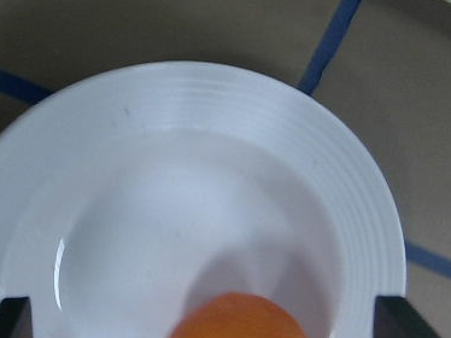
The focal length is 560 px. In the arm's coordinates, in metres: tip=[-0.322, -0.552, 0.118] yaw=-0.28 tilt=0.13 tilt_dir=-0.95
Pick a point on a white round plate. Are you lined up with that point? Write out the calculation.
White round plate: pixel (158, 187)
Spot straight below the gripper: (155, 186)
Error right in the picture: about 0.002 m
Error up in the picture: about -0.002 m
Picture right, in the arm's axes = (cos(yaw), sin(yaw)) = (cos(-0.28), sin(-0.28)) = (0.961, -0.276)
Picture up, in the arm's axes = (-sin(yaw), cos(yaw)) = (0.276, 0.961)
Move = error right * picture right + error up * picture up = 0.002 * (0.961, -0.276) + (-0.002) * (0.276, 0.961) = (0.001, -0.002) m
Goal = tip + move = (-0.322, -0.552) + (0.001, -0.002) = (-0.321, -0.554) m
Length of the move = sqrt(0.001^2 + (-0.002)^2) = 0.002 m
Lined up (within 0.02 m)? 0.002 < 0.02, so yes
